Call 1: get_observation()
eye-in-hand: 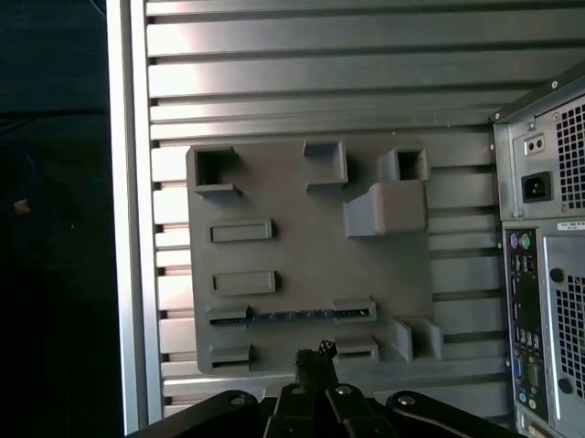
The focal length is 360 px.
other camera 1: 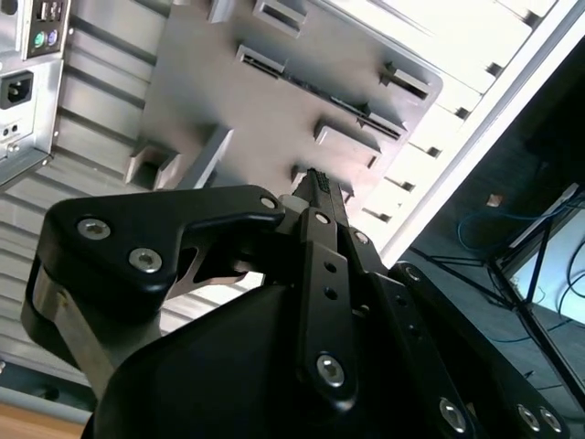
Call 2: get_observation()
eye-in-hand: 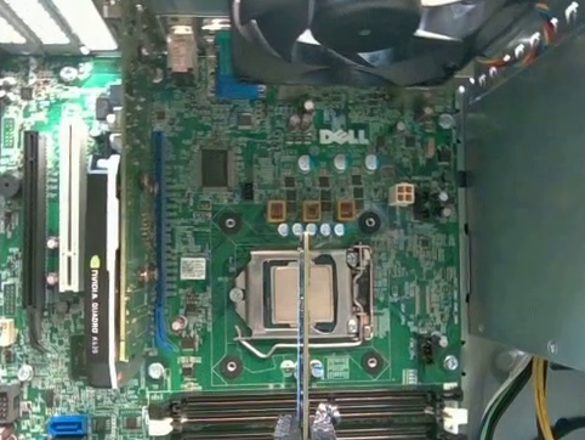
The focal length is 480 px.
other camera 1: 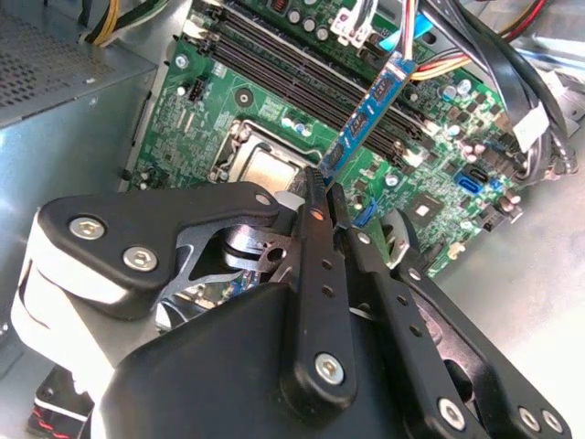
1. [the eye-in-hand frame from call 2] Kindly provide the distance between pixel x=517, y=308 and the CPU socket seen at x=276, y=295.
Approx. 11.6 centimetres.
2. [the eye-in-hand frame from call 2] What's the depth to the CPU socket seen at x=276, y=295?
Approx. 24.9 centimetres.
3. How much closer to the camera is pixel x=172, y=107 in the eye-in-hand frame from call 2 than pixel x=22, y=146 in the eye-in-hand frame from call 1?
88.2 centimetres.
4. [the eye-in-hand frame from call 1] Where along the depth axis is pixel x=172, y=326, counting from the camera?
Approx. 33.0 centimetres.
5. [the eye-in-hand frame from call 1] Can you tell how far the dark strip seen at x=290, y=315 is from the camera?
Approx. 31.6 centimetres.
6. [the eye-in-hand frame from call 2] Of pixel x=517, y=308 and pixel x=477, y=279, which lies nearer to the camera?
Pixel x=517, y=308.
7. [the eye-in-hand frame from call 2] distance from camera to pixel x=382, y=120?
Approx. 26.8 centimetres.
